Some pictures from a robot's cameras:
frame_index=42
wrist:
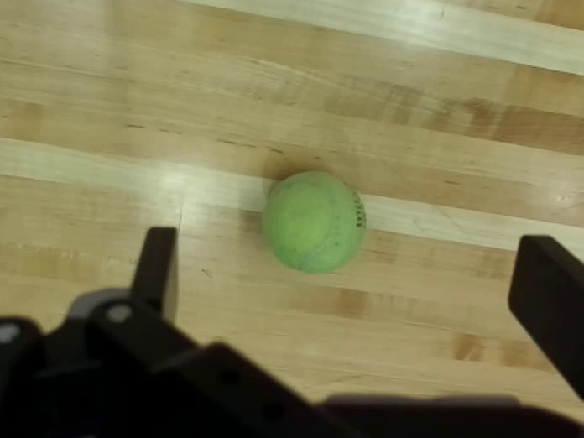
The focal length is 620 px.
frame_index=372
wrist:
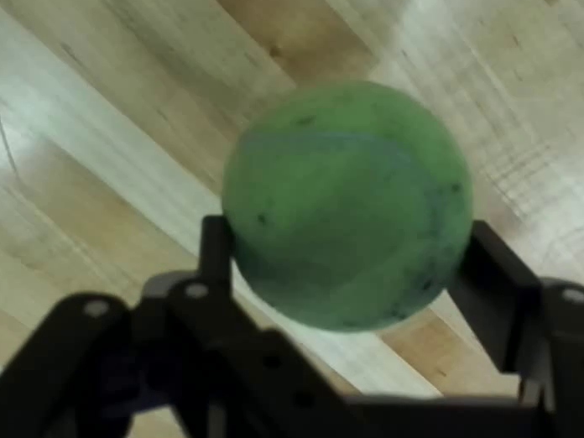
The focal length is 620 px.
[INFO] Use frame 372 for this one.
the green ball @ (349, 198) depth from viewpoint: 142 mm
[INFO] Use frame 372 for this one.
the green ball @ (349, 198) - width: 59 mm
